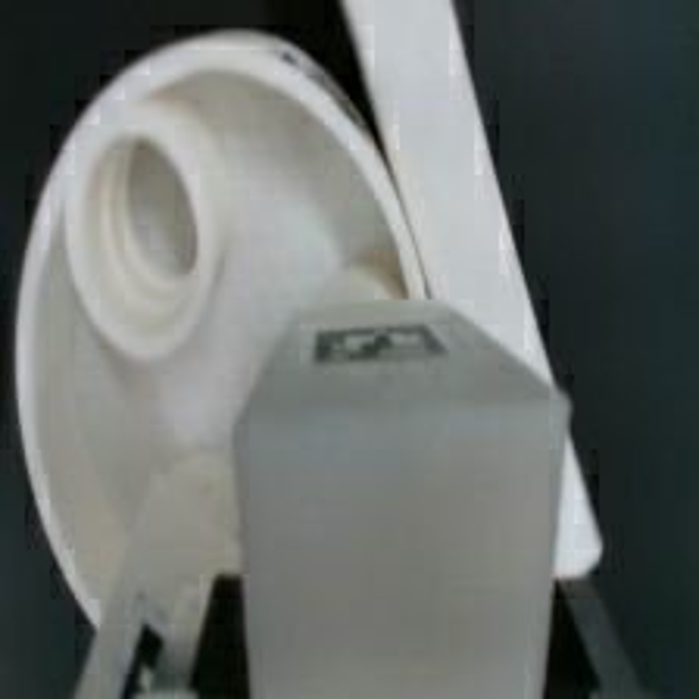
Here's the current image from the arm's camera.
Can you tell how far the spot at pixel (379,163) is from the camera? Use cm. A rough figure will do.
11
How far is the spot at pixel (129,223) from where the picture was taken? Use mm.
128
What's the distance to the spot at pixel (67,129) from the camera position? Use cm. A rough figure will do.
14
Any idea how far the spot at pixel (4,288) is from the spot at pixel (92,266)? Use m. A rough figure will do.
0.05
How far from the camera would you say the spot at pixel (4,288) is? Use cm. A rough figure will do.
14
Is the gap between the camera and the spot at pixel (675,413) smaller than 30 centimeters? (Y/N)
Y.
